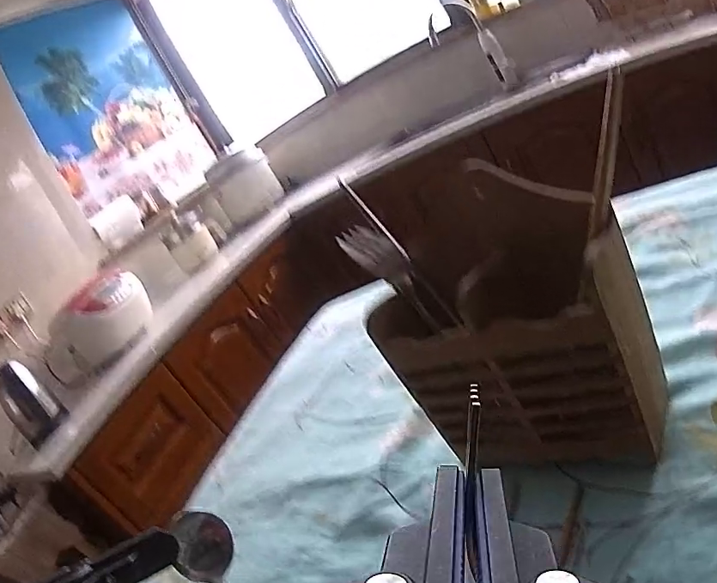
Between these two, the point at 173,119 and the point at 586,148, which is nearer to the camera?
the point at 586,148

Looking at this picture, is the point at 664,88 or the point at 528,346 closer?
the point at 528,346

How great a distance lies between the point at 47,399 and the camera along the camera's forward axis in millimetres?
1185

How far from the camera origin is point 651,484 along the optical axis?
251 millimetres

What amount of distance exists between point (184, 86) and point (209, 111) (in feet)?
0.633

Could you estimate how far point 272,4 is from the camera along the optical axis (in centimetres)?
212.1

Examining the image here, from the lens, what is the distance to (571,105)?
1218mm

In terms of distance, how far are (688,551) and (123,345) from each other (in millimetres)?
1454

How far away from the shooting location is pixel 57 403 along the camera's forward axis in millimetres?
1219

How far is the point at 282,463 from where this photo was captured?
0.507 metres

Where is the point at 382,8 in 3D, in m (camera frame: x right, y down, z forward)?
(0.050, -1.174, 1.975)

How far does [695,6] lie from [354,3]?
1.340 meters

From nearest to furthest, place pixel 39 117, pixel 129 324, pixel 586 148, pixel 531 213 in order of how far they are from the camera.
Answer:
pixel 531 213 < pixel 586 148 < pixel 129 324 < pixel 39 117

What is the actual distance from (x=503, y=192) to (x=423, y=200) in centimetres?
127.3

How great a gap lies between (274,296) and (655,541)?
1.455 meters

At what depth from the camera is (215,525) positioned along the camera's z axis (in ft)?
0.746

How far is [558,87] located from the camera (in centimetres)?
120.8

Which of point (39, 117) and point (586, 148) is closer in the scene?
point (586, 148)

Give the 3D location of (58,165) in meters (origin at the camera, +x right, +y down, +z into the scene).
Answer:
(-1.211, -0.517, 1.830)

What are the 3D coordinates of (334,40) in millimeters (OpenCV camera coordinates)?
(-144, -1089, 2132)

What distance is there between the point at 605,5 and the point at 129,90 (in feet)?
6.545

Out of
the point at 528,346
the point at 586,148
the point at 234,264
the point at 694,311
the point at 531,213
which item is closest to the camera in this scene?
the point at 528,346

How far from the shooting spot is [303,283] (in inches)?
68.00
